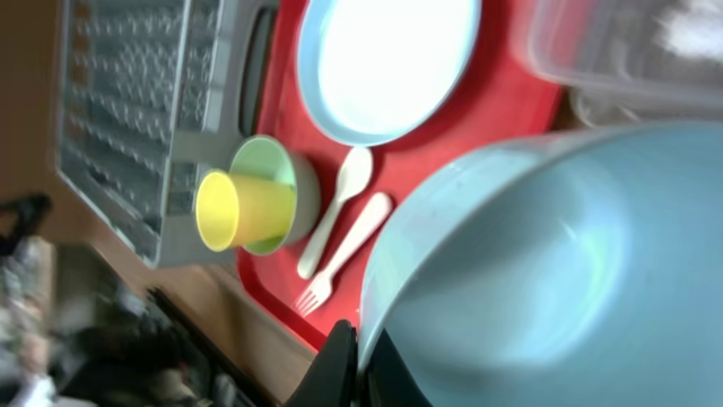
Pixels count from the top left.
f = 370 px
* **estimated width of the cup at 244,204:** 64 millimetres
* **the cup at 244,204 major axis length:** 97 millimetres
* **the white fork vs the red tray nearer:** the red tray
